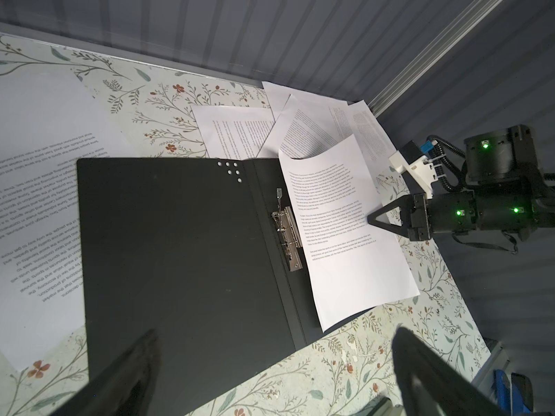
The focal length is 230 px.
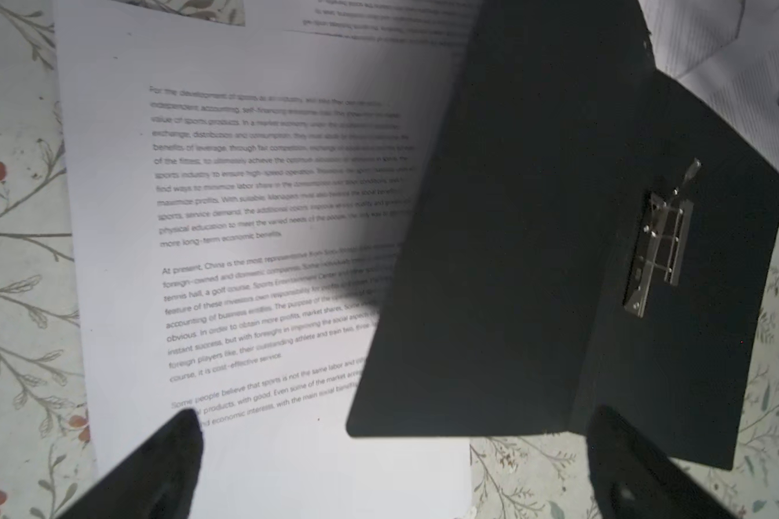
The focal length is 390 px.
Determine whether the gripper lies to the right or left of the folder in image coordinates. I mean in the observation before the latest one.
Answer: Right.
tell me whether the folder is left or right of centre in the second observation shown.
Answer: Right.
